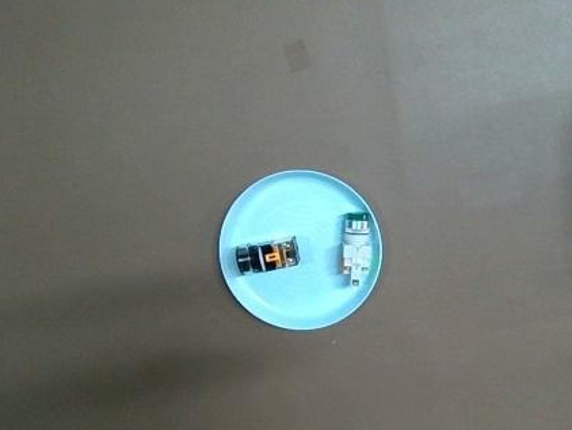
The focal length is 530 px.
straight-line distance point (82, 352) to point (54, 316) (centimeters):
5
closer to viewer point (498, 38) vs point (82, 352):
point (498, 38)
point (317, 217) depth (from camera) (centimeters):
61
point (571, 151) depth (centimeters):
57
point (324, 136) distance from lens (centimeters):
60
